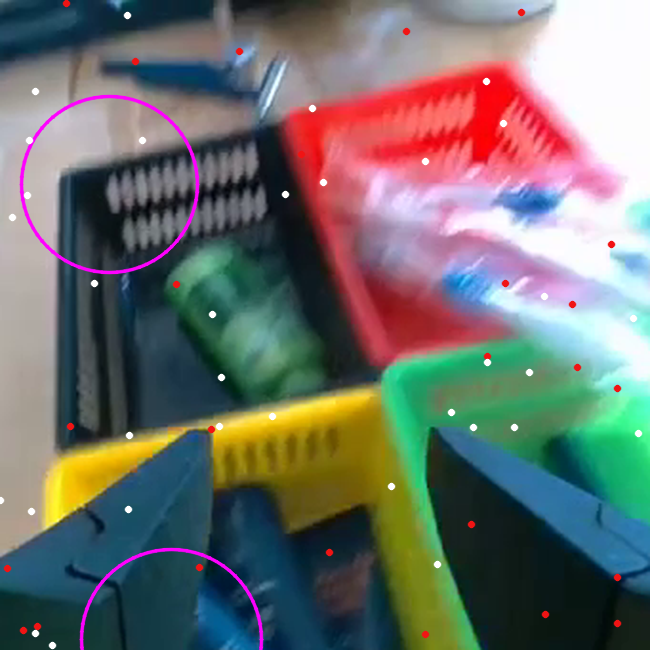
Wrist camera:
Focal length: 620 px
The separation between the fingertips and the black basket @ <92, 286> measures 8 in.
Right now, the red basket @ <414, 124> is 10 in from the gripper tips.
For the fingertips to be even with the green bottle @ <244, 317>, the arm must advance 6 in.
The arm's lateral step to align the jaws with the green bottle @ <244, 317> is 1 in left.
